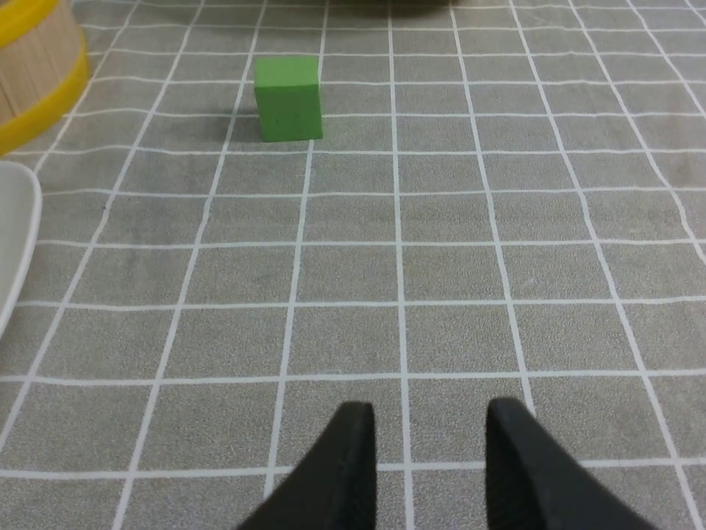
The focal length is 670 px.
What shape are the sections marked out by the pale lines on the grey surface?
Four-sided, like squares
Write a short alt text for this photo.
A gripper's dark fingers reach over a grey surface with a white grid, with a small green block farther back.
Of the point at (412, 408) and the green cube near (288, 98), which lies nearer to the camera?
the point at (412, 408)
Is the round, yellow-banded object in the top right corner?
No, it's in the top left corner.
